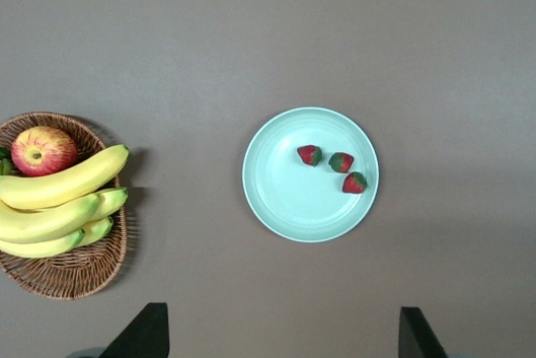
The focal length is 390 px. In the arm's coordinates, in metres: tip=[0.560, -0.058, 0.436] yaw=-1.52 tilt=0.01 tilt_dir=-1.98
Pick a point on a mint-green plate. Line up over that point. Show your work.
Mint-green plate: pixel (300, 201)
Spot straight below the gripper: (299, 195)
Gap right in the picture ~ 0.001 m
Gap up in the picture ~ -0.010 m
Picture right, in the arm's axes = (cos(yaw), sin(yaw)) = (cos(-1.52), sin(-1.52)) = (0.051, -0.999)
Picture up, in the arm's axes = (-sin(yaw), cos(yaw)) = (0.999, 0.051)
Move = gap right * picture right + gap up * picture up = 0.001 * (0.051, -0.999) + (-0.010) * (0.999, 0.051) = (-0.010, -0.002) m
Goal = tip + move = (0.560, -0.058) + (-0.010, -0.002) = (0.550, -0.060) m
Distance to move = sqrt((-0.010)**2 + (-0.002)**2) = 0.010 m
Already lined up (within 0.02 m)? 0.010 < 0.02, so yes
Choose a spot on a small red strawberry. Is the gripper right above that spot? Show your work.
Small red strawberry: pixel (309, 153)
Spot straight below the gripper: (299, 195)
Gap right in the picture ~ 0.016 m
Gap up in the picture ~ 0.062 m
Picture right, in the arm's axes = (cos(yaw), sin(yaw)) = (cos(-1.52), sin(-1.52)) = (0.051, -0.999)
Picture up, in the arm's axes = (-sin(yaw), cos(yaw)) = (0.999, 0.051)
Move = gap right * picture right + gap up * picture up = 0.016 * (0.051, -0.999) + 0.062 * (0.999, 0.051) = (0.063, -0.013) m
Goal = tip + move = (0.560, -0.058) + (0.063, -0.013) = (0.623, -0.071) m
Distance to move = sqrt(0.063**2 + (-0.013)**2) = 0.064 m
Lined up (within 0.02 m)? 0.064 >= 0.02, so no
